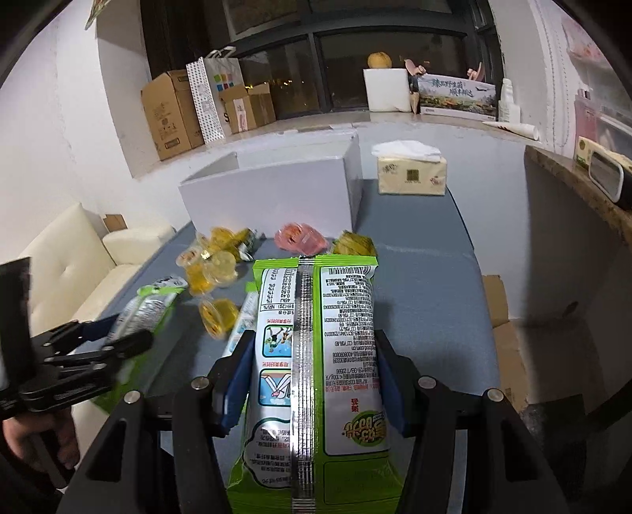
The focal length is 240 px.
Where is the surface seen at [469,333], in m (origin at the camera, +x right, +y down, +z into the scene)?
(0.150, 0.057, 0.191)

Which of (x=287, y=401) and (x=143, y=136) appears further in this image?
(x=143, y=136)

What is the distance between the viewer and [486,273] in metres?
0.641

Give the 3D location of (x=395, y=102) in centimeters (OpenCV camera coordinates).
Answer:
(30.5, -62.2, 68.5)

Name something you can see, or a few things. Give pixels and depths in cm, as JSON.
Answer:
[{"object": "crinkled yellow-green wrapper", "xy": [353, 242], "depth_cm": 27.0}]

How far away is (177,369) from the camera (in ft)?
0.706

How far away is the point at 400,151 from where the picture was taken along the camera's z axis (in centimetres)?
37.6

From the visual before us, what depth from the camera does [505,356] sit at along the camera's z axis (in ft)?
1.609

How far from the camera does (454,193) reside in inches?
20.61

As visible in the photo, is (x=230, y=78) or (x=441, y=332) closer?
(x=441, y=332)

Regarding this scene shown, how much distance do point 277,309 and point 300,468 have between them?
0.243ft

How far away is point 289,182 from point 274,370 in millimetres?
258

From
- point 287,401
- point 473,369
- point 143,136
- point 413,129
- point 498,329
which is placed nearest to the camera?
point 287,401

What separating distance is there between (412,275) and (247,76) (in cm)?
122.3

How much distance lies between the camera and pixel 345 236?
0.275 meters

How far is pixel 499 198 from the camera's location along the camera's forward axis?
48.1 centimetres

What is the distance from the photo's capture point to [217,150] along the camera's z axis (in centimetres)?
62.0

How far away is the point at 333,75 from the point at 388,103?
33.3 cm
